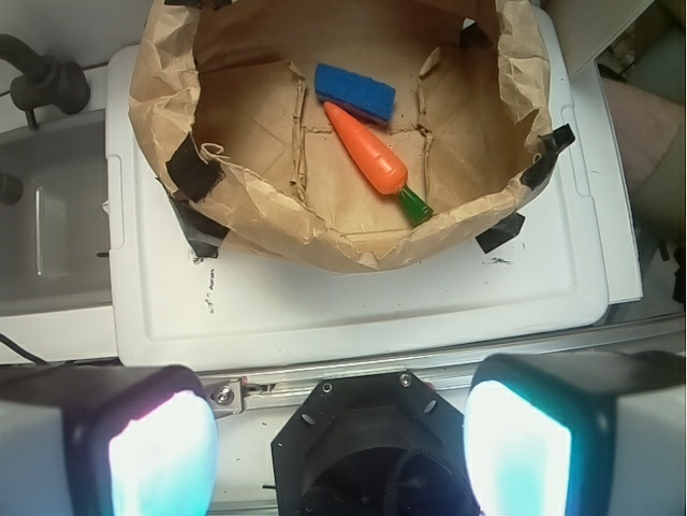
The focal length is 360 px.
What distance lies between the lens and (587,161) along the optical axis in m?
0.289

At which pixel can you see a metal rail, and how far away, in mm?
(429, 366), 275 mm

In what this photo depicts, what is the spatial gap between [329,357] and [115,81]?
318 mm

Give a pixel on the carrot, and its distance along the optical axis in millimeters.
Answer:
(367, 152), 277 millimeters

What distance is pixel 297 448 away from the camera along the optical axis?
0.259 meters

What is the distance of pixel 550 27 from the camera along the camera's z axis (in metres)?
0.293

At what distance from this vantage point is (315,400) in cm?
26.7

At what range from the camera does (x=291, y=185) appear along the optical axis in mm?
287

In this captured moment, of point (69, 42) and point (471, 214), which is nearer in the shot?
point (471, 214)

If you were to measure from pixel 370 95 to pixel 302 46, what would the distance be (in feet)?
0.257

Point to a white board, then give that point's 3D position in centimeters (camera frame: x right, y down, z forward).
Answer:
[354,302], at (2.3, 3.2, 28.5)

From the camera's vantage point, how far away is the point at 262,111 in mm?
297

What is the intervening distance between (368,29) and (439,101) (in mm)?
87

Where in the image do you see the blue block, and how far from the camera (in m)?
[354,91], 0.280 m

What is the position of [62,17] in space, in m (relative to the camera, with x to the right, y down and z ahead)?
(-0.221, -0.206, 0.264)

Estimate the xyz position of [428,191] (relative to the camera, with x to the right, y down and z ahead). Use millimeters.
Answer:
(82, -57, 282)

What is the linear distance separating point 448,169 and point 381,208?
0.062 meters

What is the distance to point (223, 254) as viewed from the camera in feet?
0.960

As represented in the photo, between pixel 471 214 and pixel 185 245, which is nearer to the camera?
pixel 471 214

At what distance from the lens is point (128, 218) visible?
299 mm
